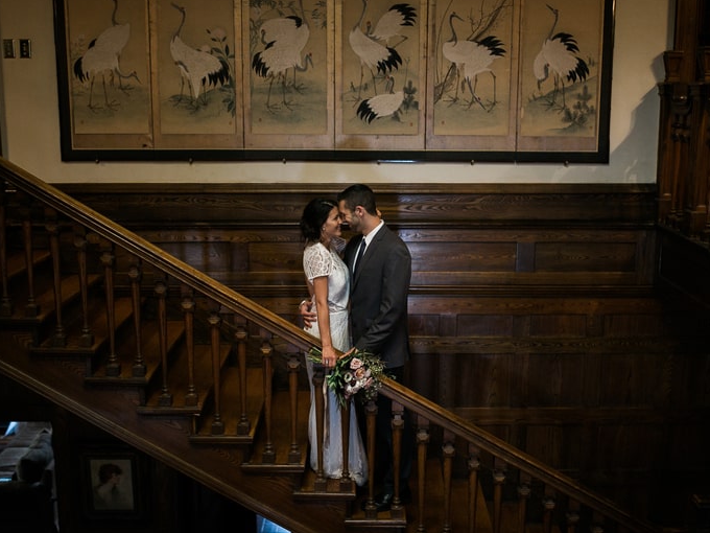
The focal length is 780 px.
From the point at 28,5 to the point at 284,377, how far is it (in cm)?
299

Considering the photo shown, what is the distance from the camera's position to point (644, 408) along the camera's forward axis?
17.6ft

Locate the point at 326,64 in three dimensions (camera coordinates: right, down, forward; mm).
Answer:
(-191, -1342, 5188)

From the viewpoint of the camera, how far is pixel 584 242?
5316mm

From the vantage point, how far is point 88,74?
5.20m

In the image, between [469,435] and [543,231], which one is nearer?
[469,435]

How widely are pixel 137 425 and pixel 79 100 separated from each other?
2.43 meters

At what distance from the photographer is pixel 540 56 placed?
5155 millimetres

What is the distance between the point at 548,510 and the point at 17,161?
13.2ft

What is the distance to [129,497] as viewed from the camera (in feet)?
19.4

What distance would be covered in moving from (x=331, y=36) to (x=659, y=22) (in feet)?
7.09

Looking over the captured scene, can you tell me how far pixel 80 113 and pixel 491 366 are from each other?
3.24 metres

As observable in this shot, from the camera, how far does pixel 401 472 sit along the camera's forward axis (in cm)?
414

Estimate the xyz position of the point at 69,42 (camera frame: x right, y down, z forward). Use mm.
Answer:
(-1878, -1473, 5156)

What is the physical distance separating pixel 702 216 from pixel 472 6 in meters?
1.96

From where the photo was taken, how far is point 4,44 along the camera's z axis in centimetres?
520

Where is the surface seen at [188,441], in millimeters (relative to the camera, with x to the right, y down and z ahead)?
(-827, 869, 3915)

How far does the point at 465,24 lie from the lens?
5.11 meters

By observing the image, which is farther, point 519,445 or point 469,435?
point 519,445

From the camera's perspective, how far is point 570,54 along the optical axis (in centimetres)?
515

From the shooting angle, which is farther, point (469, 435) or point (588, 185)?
point (588, 185)
